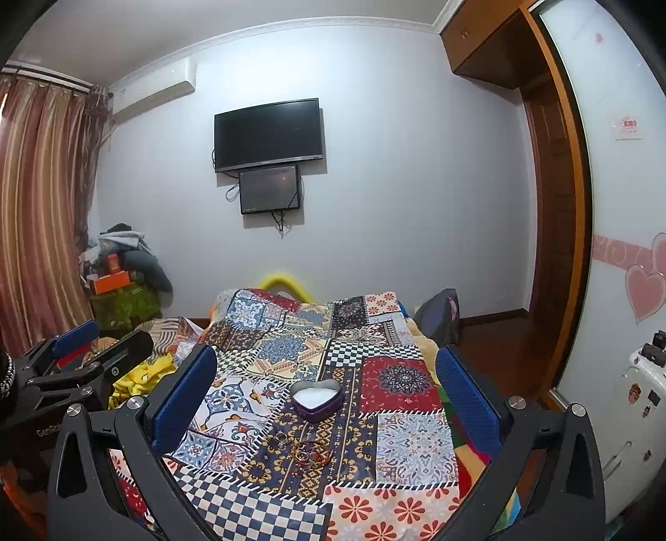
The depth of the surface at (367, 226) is 165.3 cm.
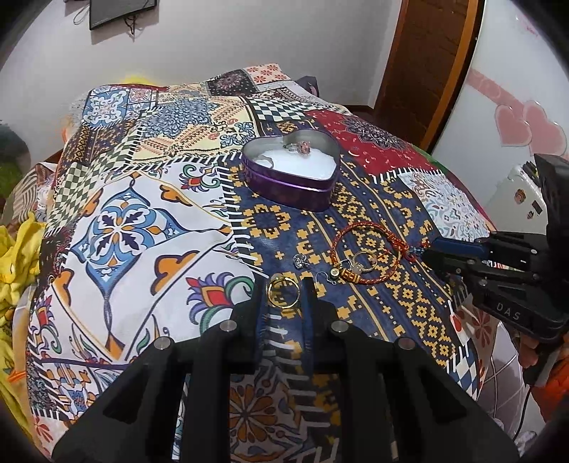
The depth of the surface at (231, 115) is 28.3 cm.
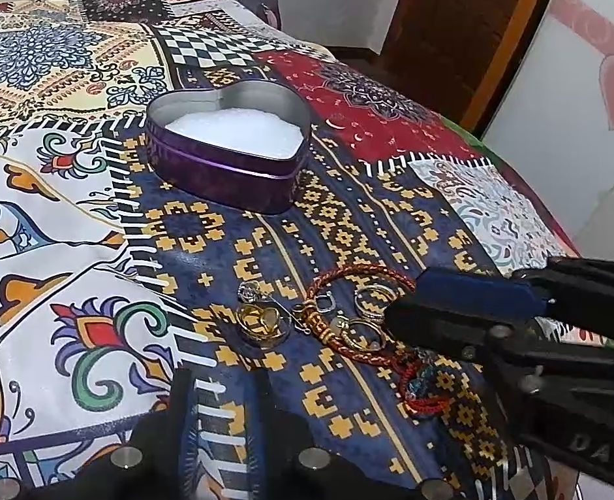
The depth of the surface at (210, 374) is 12.8 cm.
